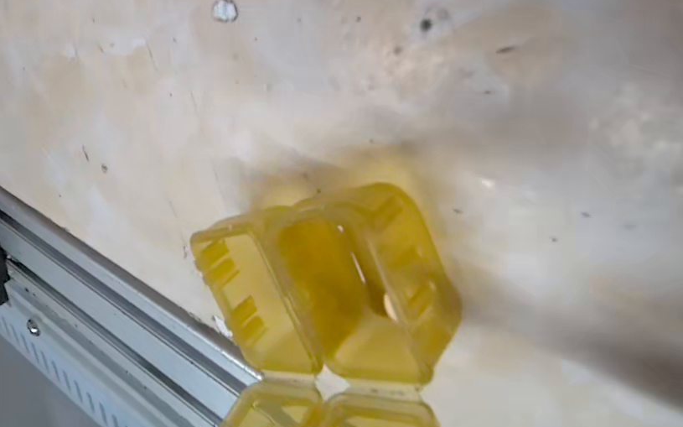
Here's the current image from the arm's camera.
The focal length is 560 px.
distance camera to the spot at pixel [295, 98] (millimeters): 132
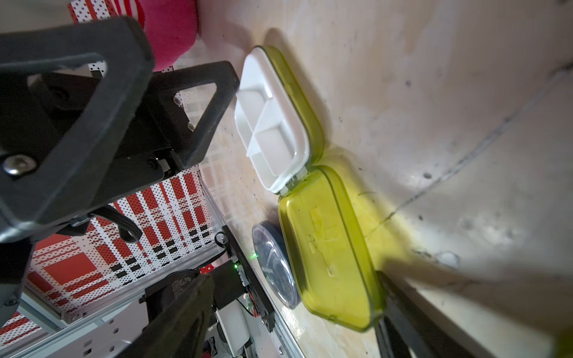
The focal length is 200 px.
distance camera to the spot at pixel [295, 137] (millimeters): 99
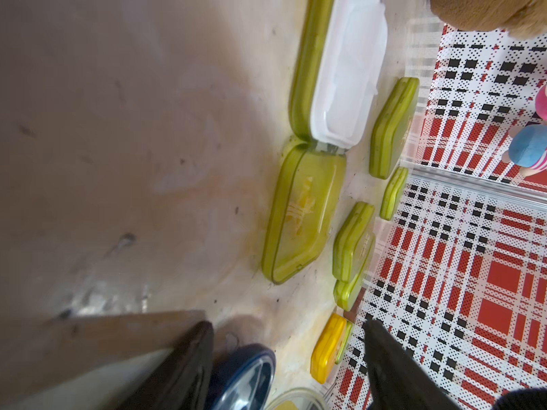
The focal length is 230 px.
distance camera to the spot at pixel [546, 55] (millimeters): 424
